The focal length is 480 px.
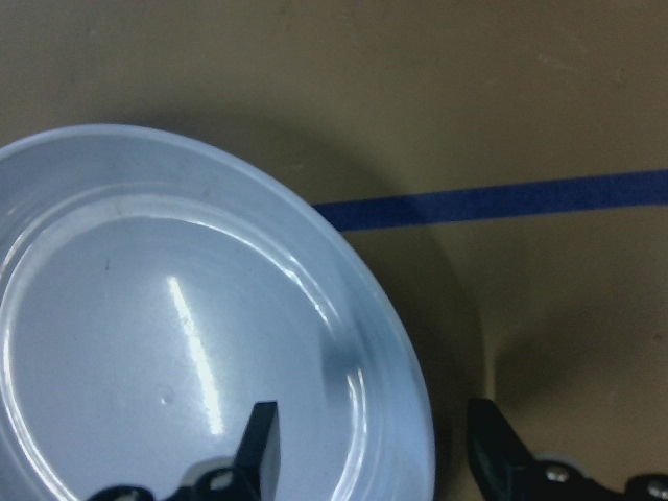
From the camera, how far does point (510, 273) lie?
15.0cm

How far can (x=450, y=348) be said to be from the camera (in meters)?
0.158

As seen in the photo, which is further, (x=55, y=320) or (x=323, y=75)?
(x=55, y=320)

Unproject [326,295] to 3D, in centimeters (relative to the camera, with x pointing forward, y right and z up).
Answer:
(15.7, -0.5, -1.6)

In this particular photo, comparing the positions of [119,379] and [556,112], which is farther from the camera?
[119,379]

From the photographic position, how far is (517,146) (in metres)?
0.143

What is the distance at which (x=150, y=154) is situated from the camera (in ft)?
0.515

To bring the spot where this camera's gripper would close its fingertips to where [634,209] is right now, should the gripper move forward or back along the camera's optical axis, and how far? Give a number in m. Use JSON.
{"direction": "back", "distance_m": 0.020}

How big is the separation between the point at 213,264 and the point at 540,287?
0.106m

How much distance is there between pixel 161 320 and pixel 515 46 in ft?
0.481

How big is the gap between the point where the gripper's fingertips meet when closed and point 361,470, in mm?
17

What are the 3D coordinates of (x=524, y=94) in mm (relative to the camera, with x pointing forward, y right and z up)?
(140, 54, 45)

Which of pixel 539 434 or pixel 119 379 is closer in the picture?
pixel 539 434

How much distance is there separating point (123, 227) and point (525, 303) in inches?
5.37

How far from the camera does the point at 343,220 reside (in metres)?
0.158

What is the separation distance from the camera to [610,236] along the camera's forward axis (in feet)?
0.468

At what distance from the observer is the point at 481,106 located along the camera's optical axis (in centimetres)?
14.4

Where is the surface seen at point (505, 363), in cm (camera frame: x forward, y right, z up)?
(15.6, 5.3, -3.8)

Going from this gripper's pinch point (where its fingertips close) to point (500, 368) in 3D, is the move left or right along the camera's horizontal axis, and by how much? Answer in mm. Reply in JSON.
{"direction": "right", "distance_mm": 41}

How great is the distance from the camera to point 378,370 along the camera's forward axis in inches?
6.13

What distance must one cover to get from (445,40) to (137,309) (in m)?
0.138

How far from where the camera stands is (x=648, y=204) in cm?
13.9

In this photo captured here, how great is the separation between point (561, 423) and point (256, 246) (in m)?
0.115

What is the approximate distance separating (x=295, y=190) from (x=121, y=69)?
0.074 metres

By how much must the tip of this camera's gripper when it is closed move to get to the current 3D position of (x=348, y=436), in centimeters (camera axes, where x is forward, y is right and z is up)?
(0.5, -0.8, -0.5)
